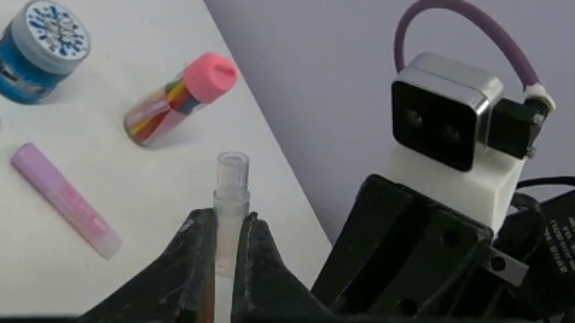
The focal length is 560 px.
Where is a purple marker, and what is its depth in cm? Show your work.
Pixel: (29, 161)
Endpoints: (18, 149), (116, 250)
Apparent span = sqrt((116 - 18)**2 + (250 - 149)**2) = 141 px
True span ~ 11.8 cm
Distance from the camera = focal length * true span / apparent span = 560 * 11.8 / 141 = 46.9 cm
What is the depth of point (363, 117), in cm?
78.4
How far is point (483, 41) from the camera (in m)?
0.69
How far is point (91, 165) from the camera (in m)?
0.52
